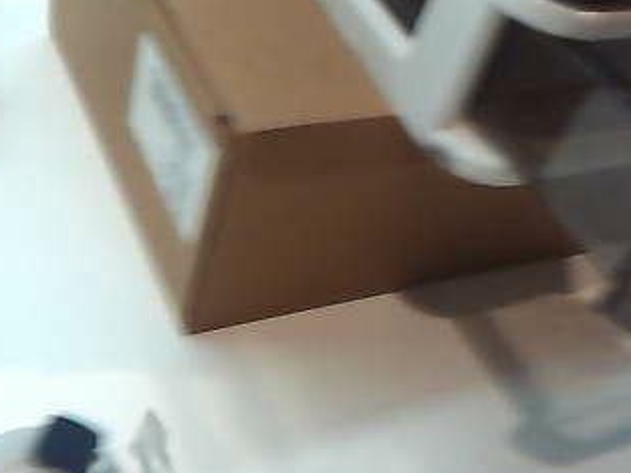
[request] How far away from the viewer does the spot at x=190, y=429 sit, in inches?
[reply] Approx. 11.2in
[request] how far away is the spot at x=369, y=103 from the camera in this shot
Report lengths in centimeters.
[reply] Approx. 26.4cm
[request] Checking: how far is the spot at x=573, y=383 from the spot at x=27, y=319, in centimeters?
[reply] Approx. 18.9cm
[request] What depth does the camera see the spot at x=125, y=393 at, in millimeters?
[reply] Approx. 285mm
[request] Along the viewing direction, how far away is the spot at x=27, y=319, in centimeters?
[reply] Approx. 29.3cm
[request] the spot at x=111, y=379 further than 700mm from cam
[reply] No
